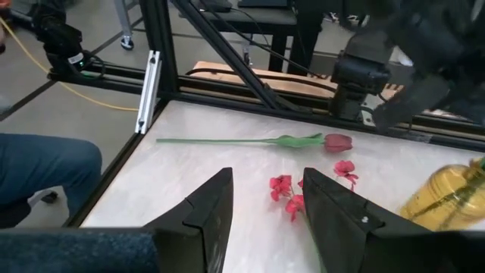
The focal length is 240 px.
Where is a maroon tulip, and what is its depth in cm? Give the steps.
Location: (338, 142)
Edges: (323, 143), (352, 143)
Apparent size = 352 - 323 = 29 px
Real size: about 4.7 cm
Depth = focal length * real size / apparent size = 240 * 4.7 / 29 = 38.9 cm
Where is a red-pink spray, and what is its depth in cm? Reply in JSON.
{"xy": [286, 192], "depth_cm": 34.9}
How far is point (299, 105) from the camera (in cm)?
51.1
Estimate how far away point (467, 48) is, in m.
0.185
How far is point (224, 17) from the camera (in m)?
0.702
